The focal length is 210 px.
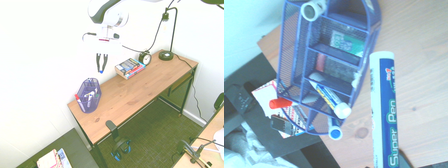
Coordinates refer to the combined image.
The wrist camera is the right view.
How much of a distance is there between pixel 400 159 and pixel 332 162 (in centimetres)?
105.8

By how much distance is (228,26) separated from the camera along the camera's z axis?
362 millimetres

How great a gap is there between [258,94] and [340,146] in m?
0.462

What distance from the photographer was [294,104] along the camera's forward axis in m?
0.336

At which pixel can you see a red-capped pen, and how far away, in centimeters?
(280, 103), 30.1 centimeters

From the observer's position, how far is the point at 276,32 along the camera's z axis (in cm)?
39.6

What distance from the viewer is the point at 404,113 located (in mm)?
375

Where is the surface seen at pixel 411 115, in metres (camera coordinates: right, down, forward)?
(0.130, 0.059, 0.373)

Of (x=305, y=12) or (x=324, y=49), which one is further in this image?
(x=324, y=49)

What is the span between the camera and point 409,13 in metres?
0.317

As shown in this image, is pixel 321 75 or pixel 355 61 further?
pixel 321 75

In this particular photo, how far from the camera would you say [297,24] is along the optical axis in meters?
0.310

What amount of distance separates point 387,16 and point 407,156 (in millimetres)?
261

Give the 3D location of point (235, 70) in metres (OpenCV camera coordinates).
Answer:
(-0.402, -0.046, 0.855)

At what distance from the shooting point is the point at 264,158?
41.83 inches

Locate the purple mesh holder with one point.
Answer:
[329, 52]

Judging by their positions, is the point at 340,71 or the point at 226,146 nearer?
the point at 340,71

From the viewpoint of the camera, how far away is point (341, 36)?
12.70 inches

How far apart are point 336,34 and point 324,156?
3.928 feet
